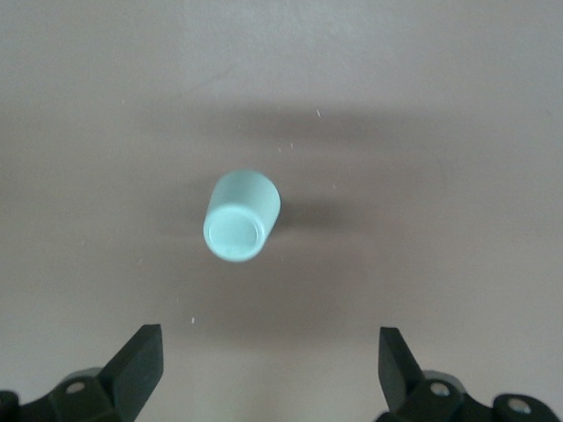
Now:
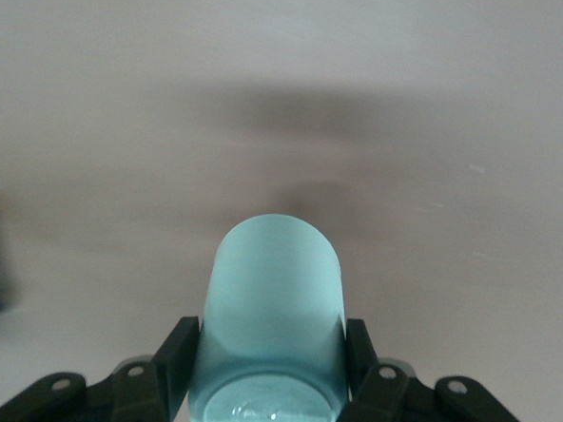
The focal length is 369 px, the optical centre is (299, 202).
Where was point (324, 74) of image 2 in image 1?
[195, 45]
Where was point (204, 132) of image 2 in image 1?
[109, 94]
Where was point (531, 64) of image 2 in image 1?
[350, 31]
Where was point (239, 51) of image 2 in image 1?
[128, 29]
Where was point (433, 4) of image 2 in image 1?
out of view
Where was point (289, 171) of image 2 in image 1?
[178, 124]
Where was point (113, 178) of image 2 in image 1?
[40, 135]
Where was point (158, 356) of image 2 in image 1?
on the gripper
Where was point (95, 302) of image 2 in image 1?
[34, 243]
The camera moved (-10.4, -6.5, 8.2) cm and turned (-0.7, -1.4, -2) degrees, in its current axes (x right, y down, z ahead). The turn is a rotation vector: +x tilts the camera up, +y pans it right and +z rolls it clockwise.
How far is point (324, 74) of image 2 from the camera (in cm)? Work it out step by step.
Same point in image 1: (195, 45)
Lens distortion: small
With the camera's turn undone = (195, 45) rotated by (0.7, 1.4, 2) degrees = (210, 37)
Parallax in x = 210 - 324 = -114 px
Pixels from centre = 210 - 299 = -89 px
Depth = (focal length × move right - pixels from centre × move ahead) / parallax = (369 × (-10.4) - (-89) × 8.2) / (-114) = (-3837.6 - (-729.8)) / (-114) = -3107.8 / (-114) = 27.3 cm
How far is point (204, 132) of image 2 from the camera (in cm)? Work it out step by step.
Same point in image 1: (109, 94)
Lens distortion: small
With the camera's turn undone = (109, 94) rotated by (0.7, 1.4, 2) degrees = (123, 84)
Parallax in x = 123 - 204 = -81 px
Pixels from centre = 123 - 299 = -176 px
Depth = (focal length × move right - pixels from centre × move ahead) / parallax = (369 × (-10.4) - (-176) × 8.2) / (-81) = (-3837.6 - (-1443.2)) / (-81) = -2394.4 / (-81) = 29.6 cm
